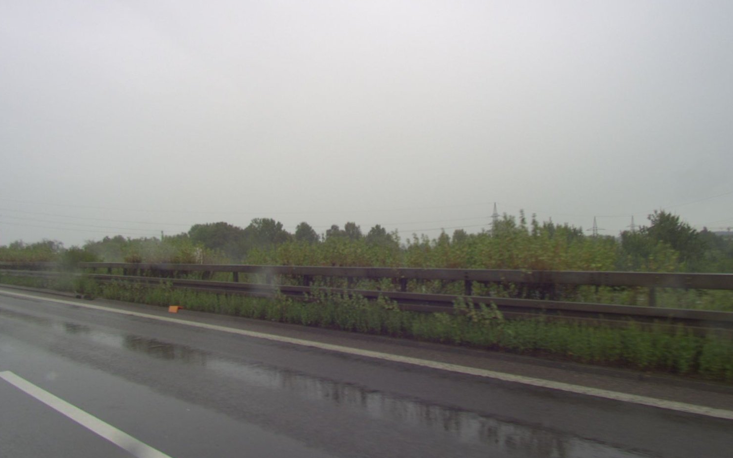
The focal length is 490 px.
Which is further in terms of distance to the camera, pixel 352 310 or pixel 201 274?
pixel 201 274

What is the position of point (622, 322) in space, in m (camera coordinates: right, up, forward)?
(3.23, -1.15, 6.23)

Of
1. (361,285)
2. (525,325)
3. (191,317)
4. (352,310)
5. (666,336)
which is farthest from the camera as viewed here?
(191,317)

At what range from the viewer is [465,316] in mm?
7537

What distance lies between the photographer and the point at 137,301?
14415mm

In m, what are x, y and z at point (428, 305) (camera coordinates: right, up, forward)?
(1.03, -1.25, 8.21)

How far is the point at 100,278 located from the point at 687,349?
17.2m

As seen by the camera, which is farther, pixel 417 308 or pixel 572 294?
pixel 417 308

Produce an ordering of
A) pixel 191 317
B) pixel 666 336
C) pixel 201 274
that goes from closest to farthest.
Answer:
pixel 666 336 < pixel 191 317 < pixel 201 274

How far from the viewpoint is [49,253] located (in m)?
22.8

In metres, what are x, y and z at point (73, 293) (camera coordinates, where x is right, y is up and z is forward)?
(-10.89, -2.32, 17.92)

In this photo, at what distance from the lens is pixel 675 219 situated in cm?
4009

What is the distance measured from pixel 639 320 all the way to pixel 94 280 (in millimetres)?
17341

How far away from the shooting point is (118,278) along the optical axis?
1600cm

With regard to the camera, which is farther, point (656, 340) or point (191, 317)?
point (191, 317)

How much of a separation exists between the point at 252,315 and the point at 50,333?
55.7ft

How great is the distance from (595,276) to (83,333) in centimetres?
1949

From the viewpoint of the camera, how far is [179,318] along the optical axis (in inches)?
453

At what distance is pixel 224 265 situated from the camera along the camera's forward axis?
13496 millimetres

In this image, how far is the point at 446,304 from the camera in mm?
7993

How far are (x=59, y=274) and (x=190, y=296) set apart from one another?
10.1 metres

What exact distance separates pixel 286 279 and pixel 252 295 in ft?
2.86

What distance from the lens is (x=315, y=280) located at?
39.6 feet
